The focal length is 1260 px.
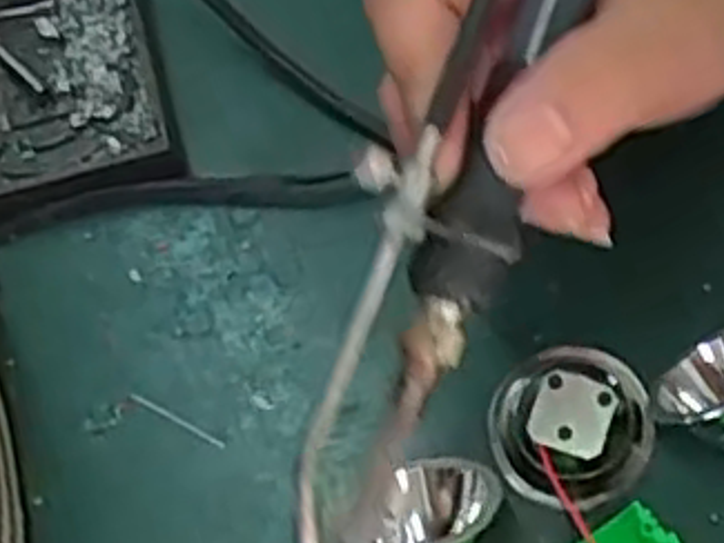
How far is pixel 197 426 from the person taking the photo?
352mm

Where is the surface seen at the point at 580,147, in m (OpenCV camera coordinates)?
(0.045, -0.025, 0.252)

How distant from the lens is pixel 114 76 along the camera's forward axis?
38.0 cm

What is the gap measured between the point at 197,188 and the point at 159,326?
0.134ft

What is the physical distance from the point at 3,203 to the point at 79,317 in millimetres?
38

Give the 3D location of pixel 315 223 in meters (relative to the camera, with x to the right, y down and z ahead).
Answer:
(-0.013, -0.014, 0.371)

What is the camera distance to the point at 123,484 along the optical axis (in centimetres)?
34.8

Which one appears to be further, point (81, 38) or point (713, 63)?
point (81, 38)

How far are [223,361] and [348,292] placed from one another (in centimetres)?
3.9

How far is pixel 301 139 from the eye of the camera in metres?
0.370

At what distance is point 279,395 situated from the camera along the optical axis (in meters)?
0.355

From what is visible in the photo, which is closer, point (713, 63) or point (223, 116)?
point (713, 63)

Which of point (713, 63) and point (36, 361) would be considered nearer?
point (713, 63)

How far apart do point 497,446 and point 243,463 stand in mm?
69

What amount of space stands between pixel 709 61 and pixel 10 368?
20.6 centimetres

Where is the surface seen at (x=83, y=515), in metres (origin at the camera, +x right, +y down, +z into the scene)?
(-0.071, 0.063, 0.346)

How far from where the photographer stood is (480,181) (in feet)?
0.844

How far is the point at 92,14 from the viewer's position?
1.266 feet

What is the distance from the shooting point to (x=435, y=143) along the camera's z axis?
10.05 inches

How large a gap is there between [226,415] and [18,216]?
0.269 feet

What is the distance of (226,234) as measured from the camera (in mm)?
372
